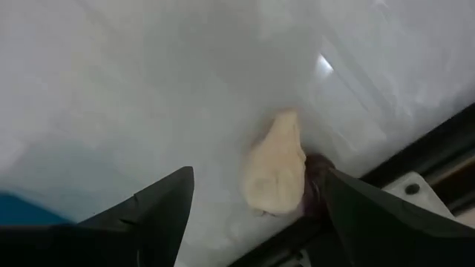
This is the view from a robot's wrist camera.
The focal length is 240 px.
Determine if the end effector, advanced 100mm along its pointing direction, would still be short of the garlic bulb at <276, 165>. no
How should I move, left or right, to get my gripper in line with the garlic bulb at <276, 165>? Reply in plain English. From the hand's current position, the garlic bulb at <276, 165> is to the right.
